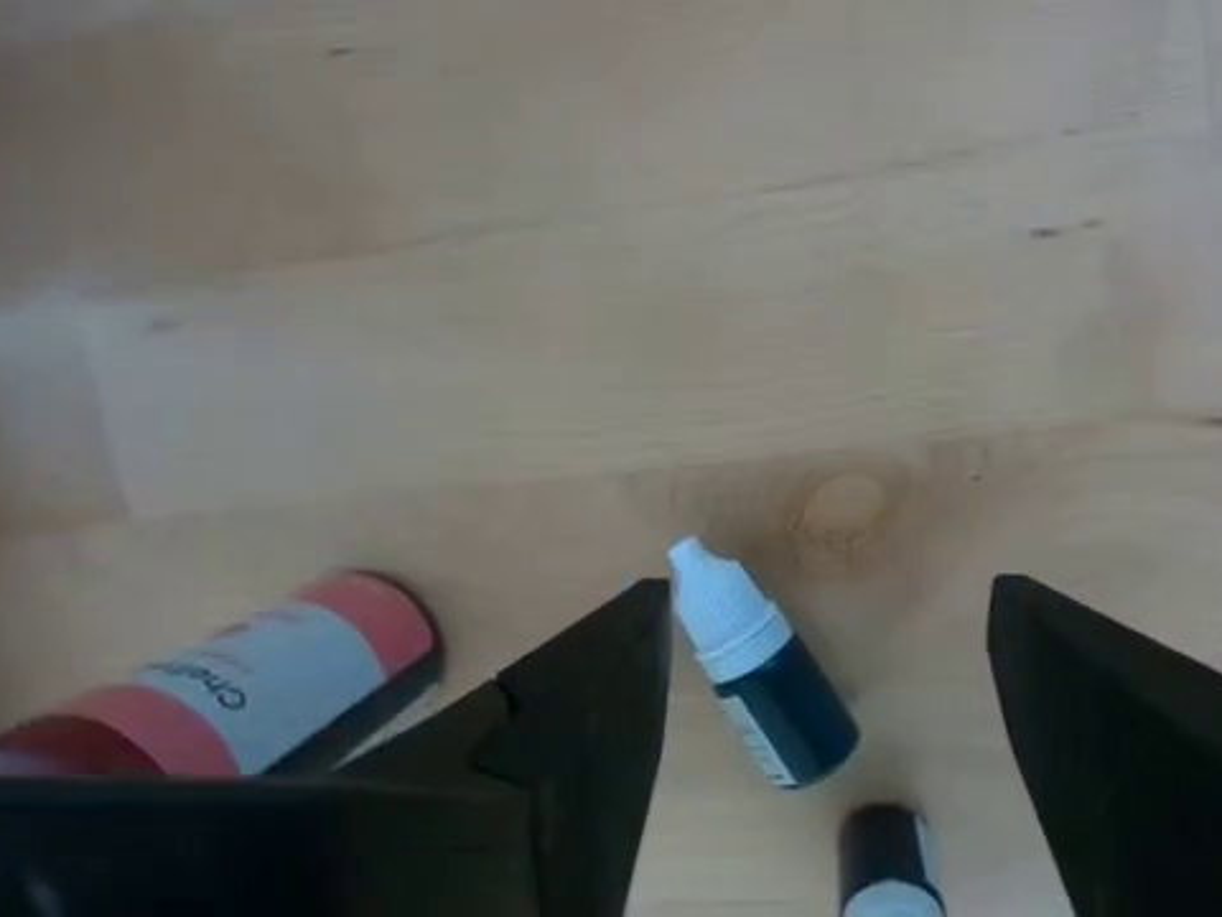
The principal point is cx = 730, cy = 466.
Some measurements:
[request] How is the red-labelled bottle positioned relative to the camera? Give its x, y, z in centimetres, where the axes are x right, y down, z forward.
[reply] (-7.2, 3.6, 12.7)
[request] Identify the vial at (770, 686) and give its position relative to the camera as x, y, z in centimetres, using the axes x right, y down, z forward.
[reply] (0.7, 3.8, 14.5)
